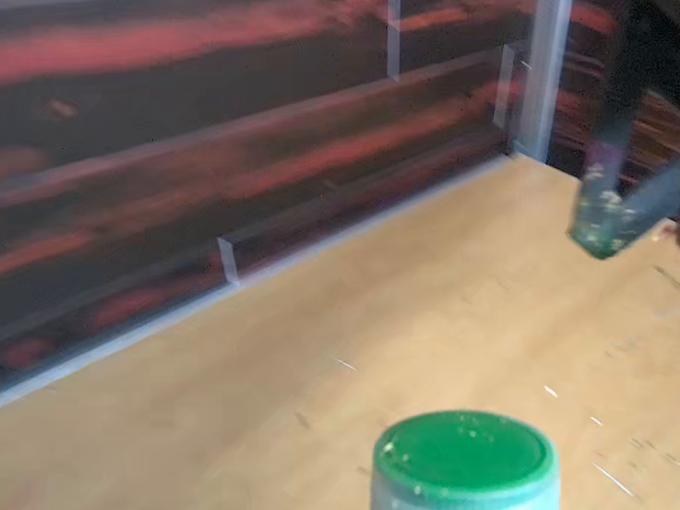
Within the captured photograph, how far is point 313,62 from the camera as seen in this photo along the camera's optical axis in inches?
20.29

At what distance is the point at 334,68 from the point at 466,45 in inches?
8.26

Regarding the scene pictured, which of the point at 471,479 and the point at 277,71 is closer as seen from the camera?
the point at 471,479

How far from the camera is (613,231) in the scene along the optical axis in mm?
135

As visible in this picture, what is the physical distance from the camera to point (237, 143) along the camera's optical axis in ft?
1.663

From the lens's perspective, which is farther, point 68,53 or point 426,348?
point 426,348

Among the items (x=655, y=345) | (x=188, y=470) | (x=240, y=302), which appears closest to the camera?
(x=188, y=470)

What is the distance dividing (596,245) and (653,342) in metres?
0.384

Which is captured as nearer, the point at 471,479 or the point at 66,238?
the point at 471,479

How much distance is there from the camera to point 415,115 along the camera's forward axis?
0.636 metres

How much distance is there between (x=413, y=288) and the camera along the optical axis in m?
0.530

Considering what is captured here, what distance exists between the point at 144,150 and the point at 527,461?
1.448 feet

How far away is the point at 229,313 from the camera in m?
0.520

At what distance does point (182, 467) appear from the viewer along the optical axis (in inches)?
15.41

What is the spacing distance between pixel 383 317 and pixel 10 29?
33.3 centimetres

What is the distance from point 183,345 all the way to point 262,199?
6.15 inches

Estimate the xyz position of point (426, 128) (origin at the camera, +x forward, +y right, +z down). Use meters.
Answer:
(0.657, 0.118, -0.154)

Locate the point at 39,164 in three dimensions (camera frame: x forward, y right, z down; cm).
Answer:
(42.2, -20.7, -5.9)

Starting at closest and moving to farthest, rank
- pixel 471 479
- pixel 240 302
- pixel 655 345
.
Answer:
pixel 471 479
pixel 655 345
pixel 240 302

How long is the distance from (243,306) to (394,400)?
0.187m

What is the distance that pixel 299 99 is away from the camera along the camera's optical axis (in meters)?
0.525

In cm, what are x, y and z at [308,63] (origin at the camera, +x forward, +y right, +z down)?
(51.4, -2.4, -17.2)

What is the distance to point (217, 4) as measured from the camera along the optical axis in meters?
0.441
